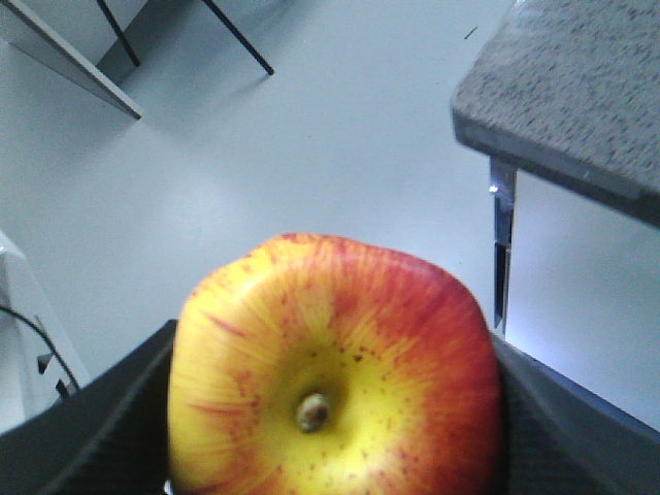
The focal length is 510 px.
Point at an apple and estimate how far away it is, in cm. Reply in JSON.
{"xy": [335, 365], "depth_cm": 9.3}
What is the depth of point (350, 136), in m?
1.339
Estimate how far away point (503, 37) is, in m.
0.299
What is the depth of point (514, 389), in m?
0.089
